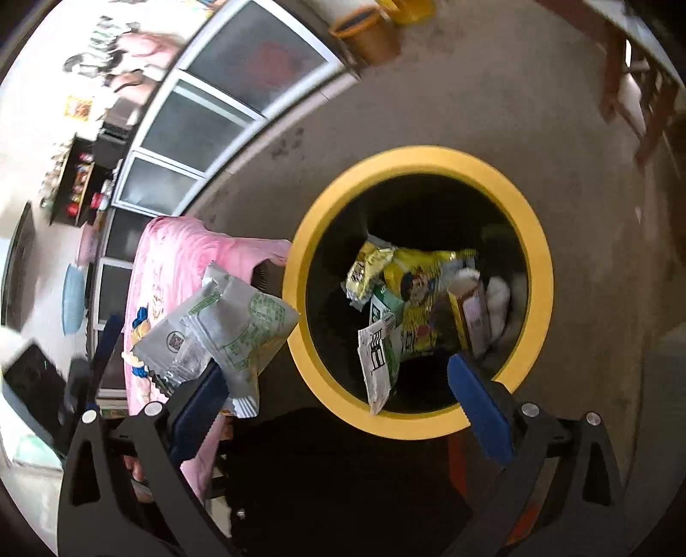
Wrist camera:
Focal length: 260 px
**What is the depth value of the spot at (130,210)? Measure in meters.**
1.439 m

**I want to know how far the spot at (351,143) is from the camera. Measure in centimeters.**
93.5 cm

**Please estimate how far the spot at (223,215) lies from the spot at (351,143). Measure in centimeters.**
92.0 cm

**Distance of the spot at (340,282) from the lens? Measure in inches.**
13.1 in

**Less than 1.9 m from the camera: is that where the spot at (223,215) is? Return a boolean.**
true

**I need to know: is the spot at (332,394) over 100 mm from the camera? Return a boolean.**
true

